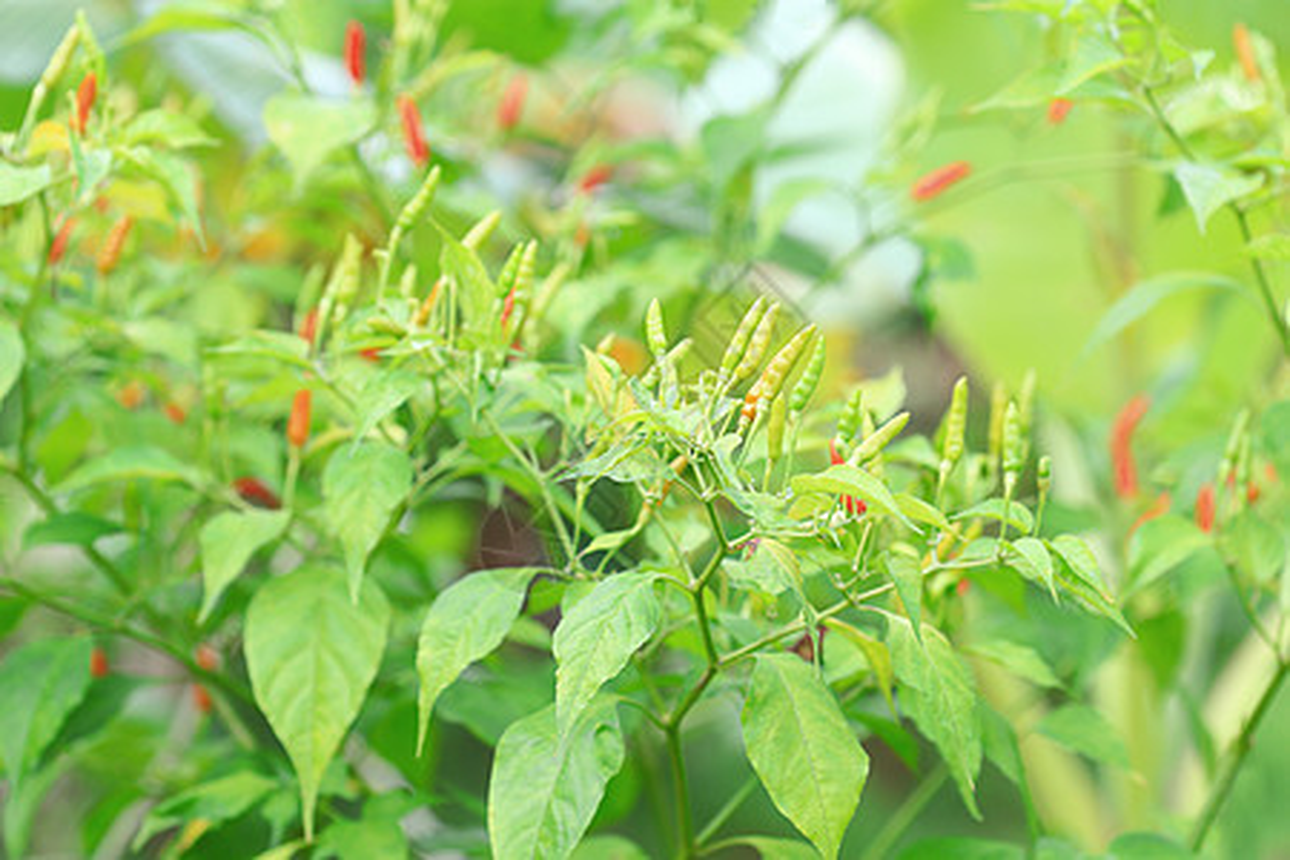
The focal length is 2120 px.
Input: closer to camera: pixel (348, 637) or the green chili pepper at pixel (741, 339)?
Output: The green chili pepper at pixel (741, 339)
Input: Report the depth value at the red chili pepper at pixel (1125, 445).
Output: Approximately 754 mm
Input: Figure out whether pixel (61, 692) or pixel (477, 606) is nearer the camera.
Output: Pixel (477, 606)
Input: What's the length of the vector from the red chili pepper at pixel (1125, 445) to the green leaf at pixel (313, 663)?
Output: Approximately 310 mm
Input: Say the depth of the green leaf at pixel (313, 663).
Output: Approximately 607 mm
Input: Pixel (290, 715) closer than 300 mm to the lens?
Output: No
